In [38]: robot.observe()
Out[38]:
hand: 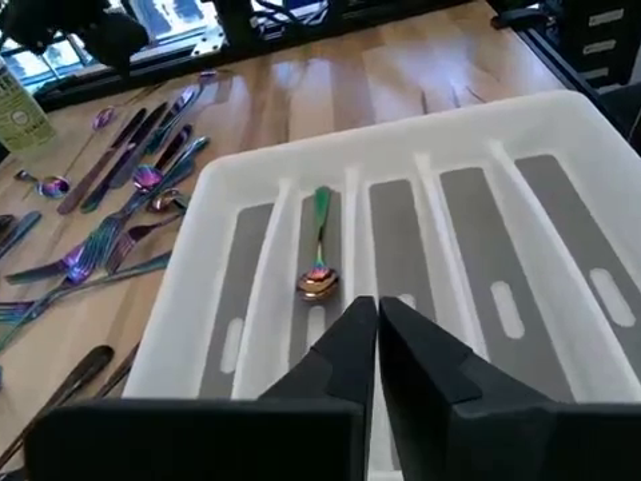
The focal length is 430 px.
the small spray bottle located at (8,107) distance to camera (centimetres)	59
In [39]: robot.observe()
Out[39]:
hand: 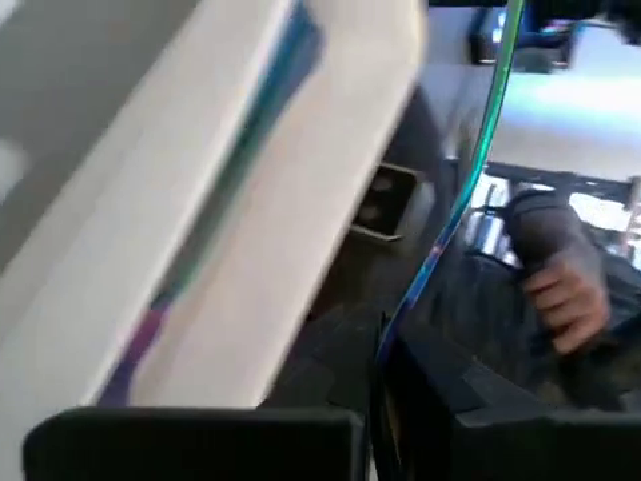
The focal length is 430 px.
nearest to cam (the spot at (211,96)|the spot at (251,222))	spot at (211,96)
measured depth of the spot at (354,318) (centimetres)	9
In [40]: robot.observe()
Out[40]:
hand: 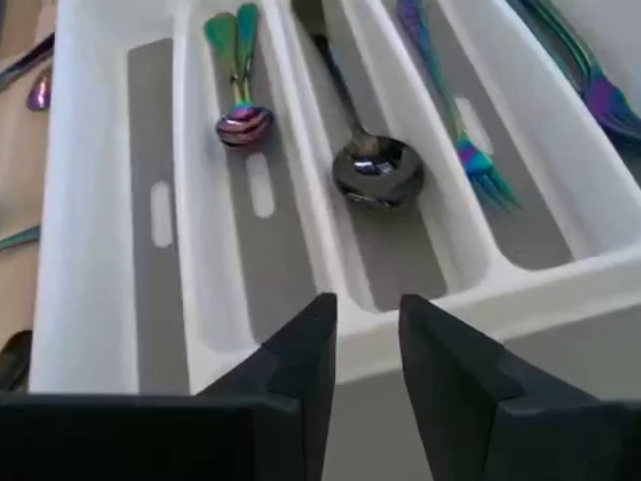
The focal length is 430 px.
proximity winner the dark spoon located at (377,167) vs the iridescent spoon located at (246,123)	dark spoon
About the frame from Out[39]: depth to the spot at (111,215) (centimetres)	14
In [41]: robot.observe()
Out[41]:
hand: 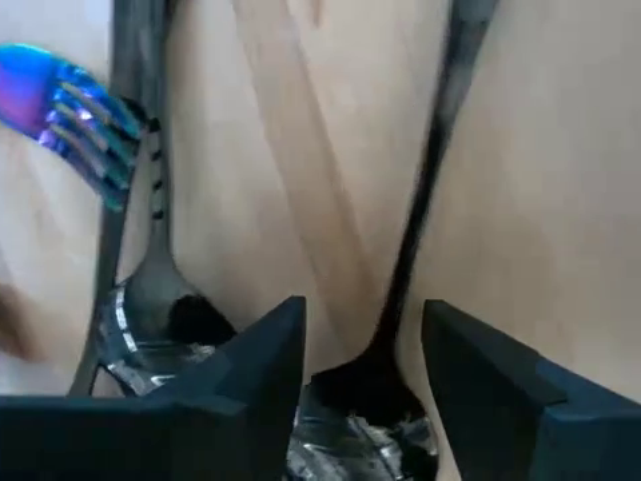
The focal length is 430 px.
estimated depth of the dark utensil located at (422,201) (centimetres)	11
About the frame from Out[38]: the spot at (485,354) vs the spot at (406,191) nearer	spot at (485,354)
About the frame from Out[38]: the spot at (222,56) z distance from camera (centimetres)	71
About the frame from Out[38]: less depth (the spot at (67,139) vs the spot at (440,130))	spot at (440,130)
